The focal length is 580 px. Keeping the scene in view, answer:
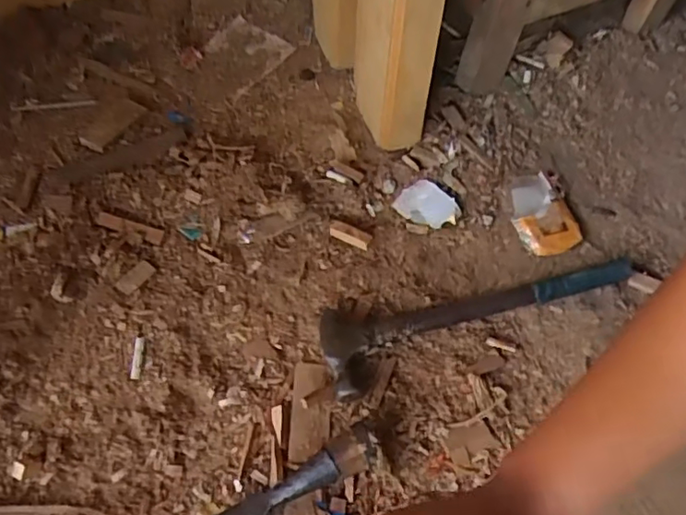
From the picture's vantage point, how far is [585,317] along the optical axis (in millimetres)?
621

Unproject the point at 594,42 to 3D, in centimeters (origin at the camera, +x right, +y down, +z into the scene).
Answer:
(36.2, -30.9, 84.3)

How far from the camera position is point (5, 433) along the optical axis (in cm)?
56.8

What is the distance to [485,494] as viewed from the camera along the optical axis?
12.19 inches

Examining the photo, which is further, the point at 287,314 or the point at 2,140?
the point at 2,140

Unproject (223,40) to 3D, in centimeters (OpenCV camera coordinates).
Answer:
(-18.7, -34.1, 91.7)

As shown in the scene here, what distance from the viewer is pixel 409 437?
1.776 feet

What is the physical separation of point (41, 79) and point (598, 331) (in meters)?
0.820

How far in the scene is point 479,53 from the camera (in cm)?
70.7

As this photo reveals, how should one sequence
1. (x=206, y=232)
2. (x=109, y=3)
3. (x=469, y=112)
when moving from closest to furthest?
(x=206, y=232) → (x=469, y=112) → (x=109, y=3)

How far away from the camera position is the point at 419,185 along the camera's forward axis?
705 mm

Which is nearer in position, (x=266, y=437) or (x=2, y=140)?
(x=266, y=437)

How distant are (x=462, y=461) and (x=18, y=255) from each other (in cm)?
53.8

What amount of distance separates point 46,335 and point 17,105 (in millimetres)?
374

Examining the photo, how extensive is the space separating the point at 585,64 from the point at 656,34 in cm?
15.2

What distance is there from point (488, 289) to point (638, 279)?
0.538 ft

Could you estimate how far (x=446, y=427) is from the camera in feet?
1.789

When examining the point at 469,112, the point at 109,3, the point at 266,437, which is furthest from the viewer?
the point at 109,3

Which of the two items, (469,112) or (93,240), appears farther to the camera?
(469,112)

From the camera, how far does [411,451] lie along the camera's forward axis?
0.537 m

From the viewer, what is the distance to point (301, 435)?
547mm

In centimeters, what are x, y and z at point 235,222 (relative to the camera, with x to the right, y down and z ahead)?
(-12.8, -4.1, 69.5)

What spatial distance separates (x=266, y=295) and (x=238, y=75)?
38.8 cm
